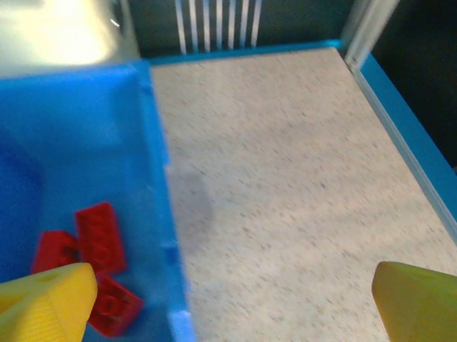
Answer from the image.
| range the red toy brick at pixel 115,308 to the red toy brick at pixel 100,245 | 2.4 in. |
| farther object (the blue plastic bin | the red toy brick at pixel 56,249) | The blue plastic bin. |
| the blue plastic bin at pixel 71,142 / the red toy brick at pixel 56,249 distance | 4.5 in. |
